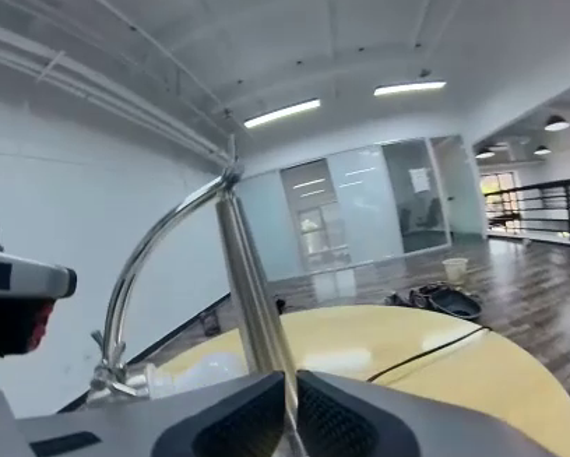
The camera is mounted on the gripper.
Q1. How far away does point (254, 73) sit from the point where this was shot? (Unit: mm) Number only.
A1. 3377

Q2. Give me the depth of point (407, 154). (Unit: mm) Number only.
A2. 4040

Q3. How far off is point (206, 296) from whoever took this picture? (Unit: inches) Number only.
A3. 126.5

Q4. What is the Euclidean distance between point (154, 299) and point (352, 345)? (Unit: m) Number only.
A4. 2.669

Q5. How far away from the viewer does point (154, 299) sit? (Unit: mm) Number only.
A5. 2241

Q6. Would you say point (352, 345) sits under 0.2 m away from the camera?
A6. nope

